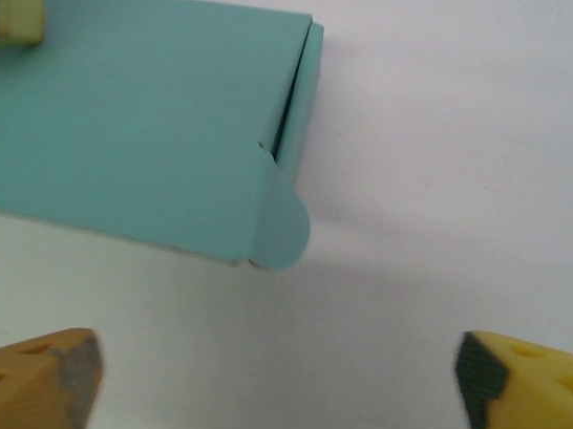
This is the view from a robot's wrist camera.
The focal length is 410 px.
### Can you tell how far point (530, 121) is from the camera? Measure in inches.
Somewhere near 8.5in.

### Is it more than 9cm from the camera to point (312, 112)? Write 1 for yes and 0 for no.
1

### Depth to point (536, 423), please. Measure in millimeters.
It's 71mm away.

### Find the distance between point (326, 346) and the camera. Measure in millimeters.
Roughly 169mm.

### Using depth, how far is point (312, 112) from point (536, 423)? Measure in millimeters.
Around 174mm.

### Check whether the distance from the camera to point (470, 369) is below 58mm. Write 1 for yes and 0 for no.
0

